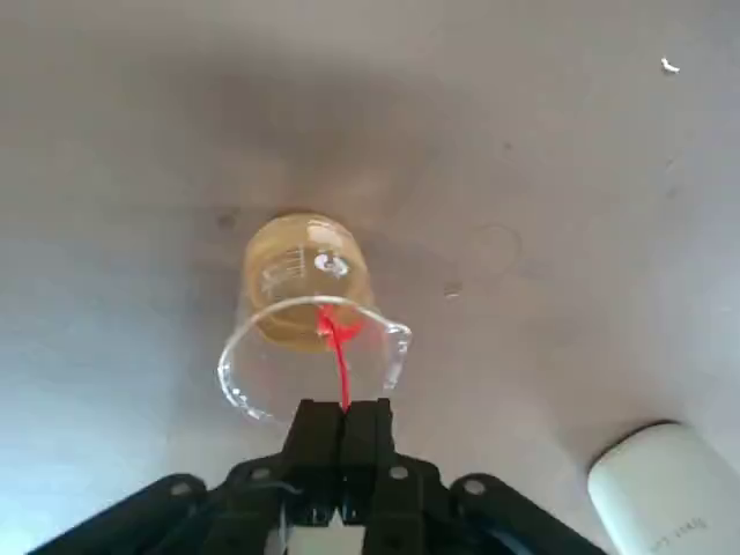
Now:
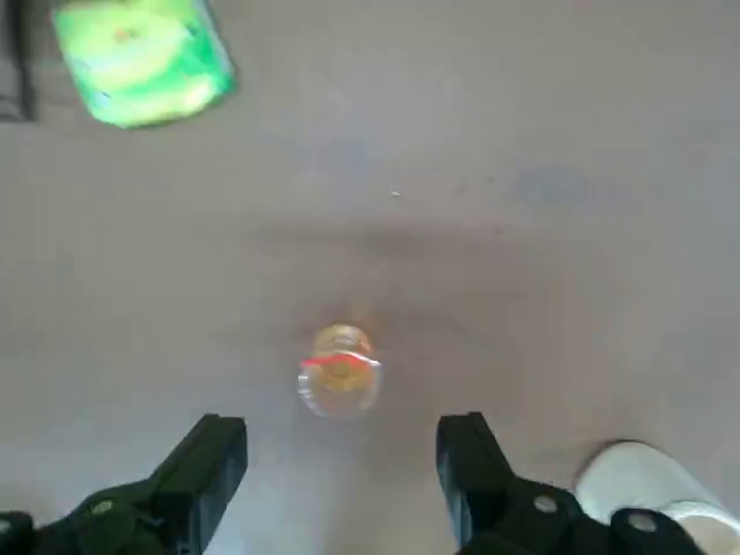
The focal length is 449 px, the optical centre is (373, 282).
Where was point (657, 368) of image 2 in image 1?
out of view
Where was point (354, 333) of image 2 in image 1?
[340, 241]
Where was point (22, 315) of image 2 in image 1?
out of view
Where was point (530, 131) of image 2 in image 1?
out of view
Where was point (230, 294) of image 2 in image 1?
[37, 102]
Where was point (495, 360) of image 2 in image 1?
[558, 308]
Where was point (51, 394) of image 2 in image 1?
out of view
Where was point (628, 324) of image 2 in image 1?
out of view
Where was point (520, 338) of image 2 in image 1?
[610, 279]
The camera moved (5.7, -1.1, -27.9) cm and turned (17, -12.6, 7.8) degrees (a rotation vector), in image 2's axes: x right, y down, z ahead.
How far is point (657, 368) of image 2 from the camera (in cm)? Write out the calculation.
In image 1: out of view, so can't triangulate
Depth ≈ 55.3 cm
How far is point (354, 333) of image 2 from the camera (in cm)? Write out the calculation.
In image 1: (340, 241)
Lens distortion: small
Without the rotation = (340, 241) rotated by (-17, 12.6, -7.8) degrees = (444, 374)
Disparity in x = 444 − 354 = 90 px
Pixels from centre = 444 − 373 = 71 px
Depth = (focal length × move right − pixels from centre × move ahead) ÷ disparity = (449 × 5.7 − 71 × (-27.9)) ÷ 90 = (2559.3 − (-1980.9)) ÷ 90 = 4540.2 ÷ 90 = 50.4 cm
